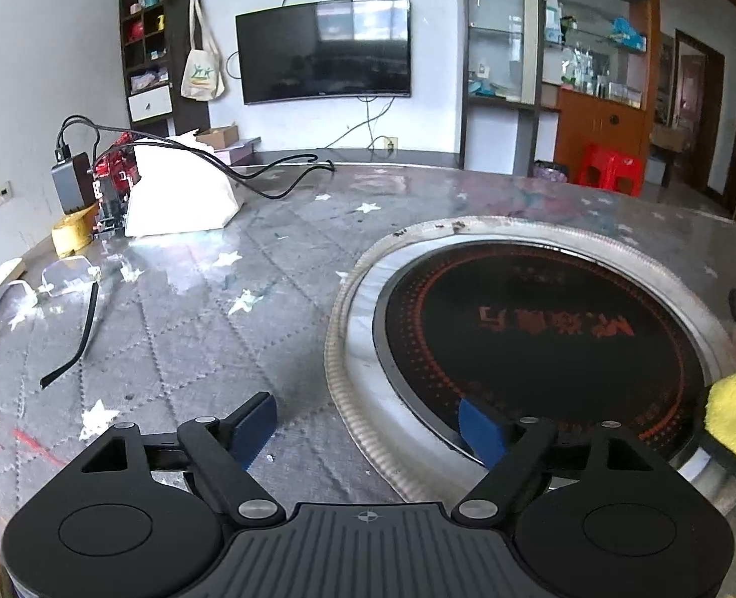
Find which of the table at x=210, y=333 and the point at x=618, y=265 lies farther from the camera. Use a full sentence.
Of the table at x=210, y=333 and the point at x=618, y=265, the more remote from the camera is the point at x=618, y=265.
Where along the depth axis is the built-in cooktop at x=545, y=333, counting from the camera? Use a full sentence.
The distance from the camera to the built-in cooktop at x=545, y=333 is 21.4 cm.
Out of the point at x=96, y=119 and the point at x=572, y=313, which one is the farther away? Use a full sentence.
Between the point at x=96, y=119 and the point at x=572, y=313, the more distant from the lens is the point at x=96, y=119.
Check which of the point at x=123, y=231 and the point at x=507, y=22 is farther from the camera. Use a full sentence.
Of the point at x=123, y=231 and the point at x=507, y=22, the more distant from the viewpoint is the point at x=507, y=22.
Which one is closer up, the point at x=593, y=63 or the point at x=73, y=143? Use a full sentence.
Comparing the point at x=593, y=63 with the point at x=73, y=143, the nearer to the camera is the point at x=73, y=143.
